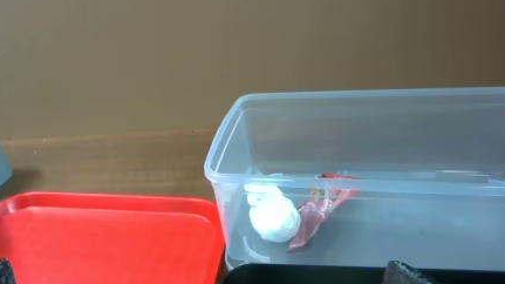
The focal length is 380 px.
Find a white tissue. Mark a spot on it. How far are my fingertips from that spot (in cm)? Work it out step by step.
Where the fingertips would meet: at (197, 278), depth ≈ 9.5 cm
White tissue: at (273, 214), depth ≈ 29.9 cm
Forward = object depth - fingertip depth = 29.9 - 9.5 = 20.4 cm
Right of the fingertips ≈ 6.0 cm
Down from the fingertips ≈ 2.4 cm
Distance = sqrt(forward^2 + right^2 + down^2) = sqrt(20.4^2 + 6.0^2 + 2.4^2) = 21.4 cm
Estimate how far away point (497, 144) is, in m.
0.388
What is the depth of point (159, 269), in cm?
35.7
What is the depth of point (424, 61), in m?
0.554
